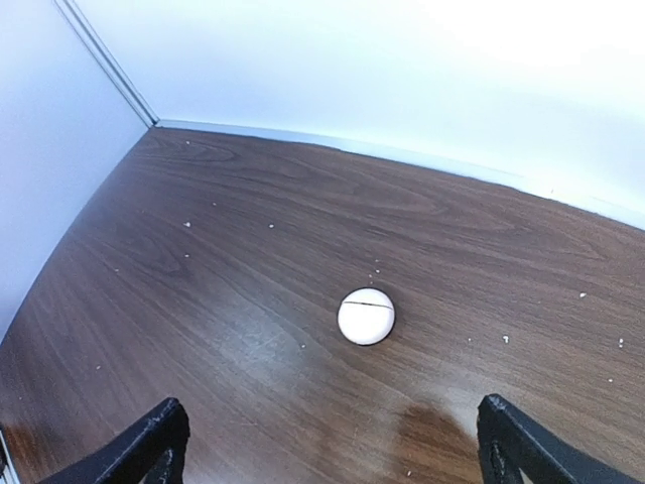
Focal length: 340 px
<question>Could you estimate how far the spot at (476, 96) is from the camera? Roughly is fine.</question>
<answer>~30 cm.</answer>
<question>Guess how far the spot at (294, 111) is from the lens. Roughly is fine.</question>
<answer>~46 cm.</answer>
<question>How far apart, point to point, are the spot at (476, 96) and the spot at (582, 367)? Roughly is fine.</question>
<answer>~27 cm.</answer>
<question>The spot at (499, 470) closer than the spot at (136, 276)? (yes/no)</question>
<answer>Yes.</answer>
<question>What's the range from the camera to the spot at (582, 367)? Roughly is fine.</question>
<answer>~22 cm.</answer>
